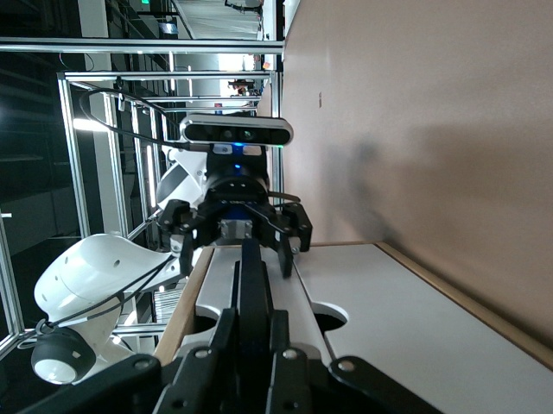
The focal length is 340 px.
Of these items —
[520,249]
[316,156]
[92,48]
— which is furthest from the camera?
[92,48]

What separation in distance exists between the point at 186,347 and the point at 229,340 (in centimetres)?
5.9

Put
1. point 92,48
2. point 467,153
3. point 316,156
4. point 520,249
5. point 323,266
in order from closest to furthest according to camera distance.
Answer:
point 520,249
point 467,153
point 323,266
point 316,156
point 92,48

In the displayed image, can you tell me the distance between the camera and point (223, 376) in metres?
0.122

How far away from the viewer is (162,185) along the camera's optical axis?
0.517 metres

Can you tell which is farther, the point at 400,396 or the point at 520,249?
the point at 520,249

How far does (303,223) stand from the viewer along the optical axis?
0.317 metres

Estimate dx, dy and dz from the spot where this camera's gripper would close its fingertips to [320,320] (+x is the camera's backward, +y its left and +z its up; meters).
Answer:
(-0.072, -0.040, -0.020)

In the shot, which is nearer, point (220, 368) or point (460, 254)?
point (220, 368)

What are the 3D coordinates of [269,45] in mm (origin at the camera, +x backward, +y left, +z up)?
(-1265, 36, 621)

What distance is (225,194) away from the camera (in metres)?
0.332

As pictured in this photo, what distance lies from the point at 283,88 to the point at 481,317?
1247 millimetres

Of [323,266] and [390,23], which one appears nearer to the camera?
[323,266]

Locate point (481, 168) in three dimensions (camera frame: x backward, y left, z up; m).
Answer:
(-0.224, -0.137, 0.027)

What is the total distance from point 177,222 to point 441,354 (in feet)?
0.816

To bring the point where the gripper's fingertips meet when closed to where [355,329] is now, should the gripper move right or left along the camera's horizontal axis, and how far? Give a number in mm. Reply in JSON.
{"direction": "right", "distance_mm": 58}

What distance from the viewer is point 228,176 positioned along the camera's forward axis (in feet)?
1.108

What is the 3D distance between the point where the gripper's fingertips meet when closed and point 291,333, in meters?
0.040

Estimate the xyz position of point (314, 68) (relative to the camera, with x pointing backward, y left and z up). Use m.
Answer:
(-0.739, -0.080, 0.311)

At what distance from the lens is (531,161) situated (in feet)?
0.602

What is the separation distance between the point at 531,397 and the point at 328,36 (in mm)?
612

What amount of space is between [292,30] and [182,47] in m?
0.422

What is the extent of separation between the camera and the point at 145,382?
0.104m

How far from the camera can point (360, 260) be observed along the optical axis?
1.071 ft

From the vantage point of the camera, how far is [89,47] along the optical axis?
1.180m

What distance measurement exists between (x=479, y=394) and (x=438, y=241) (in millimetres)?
146

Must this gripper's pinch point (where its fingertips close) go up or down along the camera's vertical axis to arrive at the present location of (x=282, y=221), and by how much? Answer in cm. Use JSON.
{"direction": "up", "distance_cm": 4.8}
